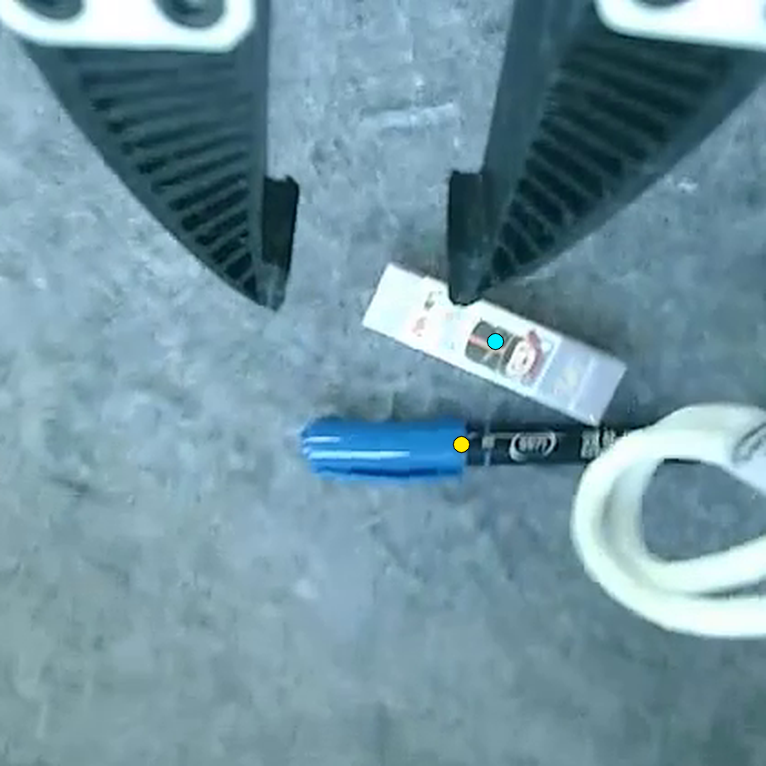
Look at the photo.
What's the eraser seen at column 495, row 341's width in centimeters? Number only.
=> 1.6
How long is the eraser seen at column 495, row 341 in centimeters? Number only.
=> 6.1
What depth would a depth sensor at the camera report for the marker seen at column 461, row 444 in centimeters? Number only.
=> 20.4
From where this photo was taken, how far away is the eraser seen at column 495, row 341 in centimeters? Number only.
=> 19.3
